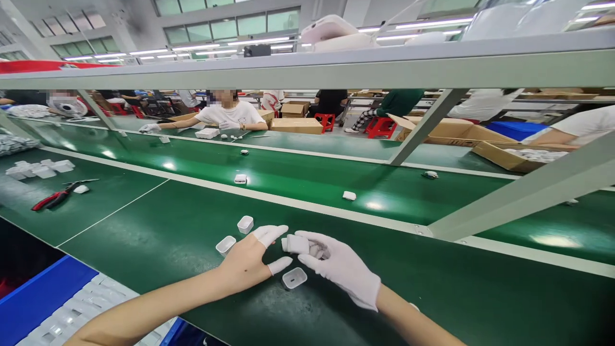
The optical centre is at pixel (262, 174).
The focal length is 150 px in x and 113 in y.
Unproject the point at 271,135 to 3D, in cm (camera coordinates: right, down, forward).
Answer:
(6.3, -36.3, 107.4)

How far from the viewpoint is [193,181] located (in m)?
0.615

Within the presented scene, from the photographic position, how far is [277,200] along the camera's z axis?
19.96 inches

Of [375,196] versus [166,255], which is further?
[375,196]

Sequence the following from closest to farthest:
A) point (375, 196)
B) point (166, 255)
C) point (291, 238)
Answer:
point (291, 238) < point (166, 255) < point (375, 196)

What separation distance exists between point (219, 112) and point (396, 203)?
4.333ft

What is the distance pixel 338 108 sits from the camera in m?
2.692

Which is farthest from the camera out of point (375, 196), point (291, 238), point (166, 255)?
point (375, 196)

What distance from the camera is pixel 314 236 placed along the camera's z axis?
0.897 ft

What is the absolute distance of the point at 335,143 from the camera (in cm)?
98.9

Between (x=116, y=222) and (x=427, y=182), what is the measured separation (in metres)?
1.096

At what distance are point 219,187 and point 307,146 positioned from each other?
629 mm

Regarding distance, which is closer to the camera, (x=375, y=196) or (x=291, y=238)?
(x=291, y=238)

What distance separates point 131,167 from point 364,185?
1.010 m

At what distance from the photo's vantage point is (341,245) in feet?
0.840

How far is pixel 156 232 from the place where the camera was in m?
0.414

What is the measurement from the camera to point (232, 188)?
0.567 m

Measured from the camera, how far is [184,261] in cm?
34.0

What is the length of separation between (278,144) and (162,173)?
2.172 ft

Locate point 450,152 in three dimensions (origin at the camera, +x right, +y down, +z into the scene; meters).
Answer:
(1.043, -0.158, 0.848)

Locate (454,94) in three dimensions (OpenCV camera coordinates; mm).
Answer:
(601, -328, 477)

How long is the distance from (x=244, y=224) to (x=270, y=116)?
64.51 inches
